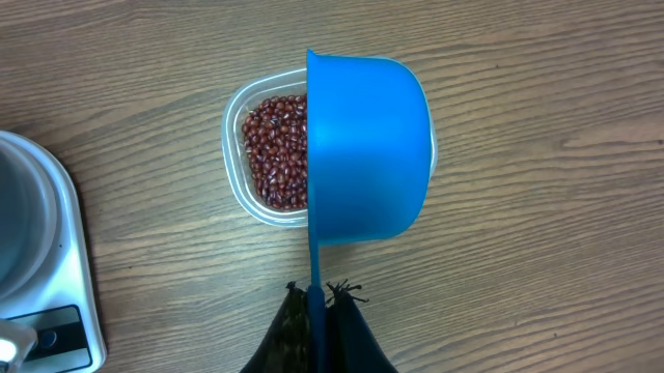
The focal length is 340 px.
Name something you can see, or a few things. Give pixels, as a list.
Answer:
- blue scoop (368,155)

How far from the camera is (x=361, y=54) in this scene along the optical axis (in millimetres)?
335

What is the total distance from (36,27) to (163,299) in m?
0.277

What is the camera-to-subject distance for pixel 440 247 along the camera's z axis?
1.084 ft

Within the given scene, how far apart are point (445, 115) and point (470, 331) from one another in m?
0.215

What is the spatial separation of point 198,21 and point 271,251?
232mm

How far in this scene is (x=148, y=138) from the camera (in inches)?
12.24

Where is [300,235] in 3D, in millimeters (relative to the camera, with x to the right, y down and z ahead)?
(-27, 48, 319)

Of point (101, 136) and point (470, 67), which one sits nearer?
point (101, 136)

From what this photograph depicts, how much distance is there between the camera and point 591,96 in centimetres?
35.6

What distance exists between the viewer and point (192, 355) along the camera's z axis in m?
0.303

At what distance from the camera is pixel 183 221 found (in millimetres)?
309

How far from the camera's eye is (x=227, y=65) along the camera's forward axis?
0.322 m

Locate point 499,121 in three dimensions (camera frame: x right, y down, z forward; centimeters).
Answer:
(17.5, -6.5, 34.4)

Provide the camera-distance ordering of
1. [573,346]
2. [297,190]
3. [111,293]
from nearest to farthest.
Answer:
[297,190] → [111,293] → [573,346]

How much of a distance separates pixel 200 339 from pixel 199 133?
0.623ft

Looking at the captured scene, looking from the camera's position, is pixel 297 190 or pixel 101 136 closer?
pixel 297 190

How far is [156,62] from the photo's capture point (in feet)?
1.036
